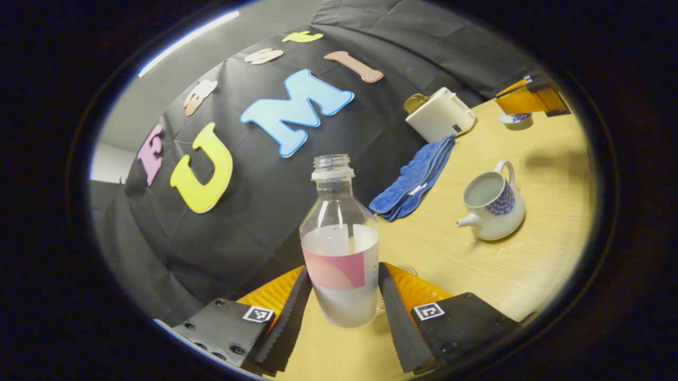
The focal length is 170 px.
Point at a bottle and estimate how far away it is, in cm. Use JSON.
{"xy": [337, 229], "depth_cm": 10.5}
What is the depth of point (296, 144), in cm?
53.2
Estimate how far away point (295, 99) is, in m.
0.530
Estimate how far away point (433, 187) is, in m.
0.405
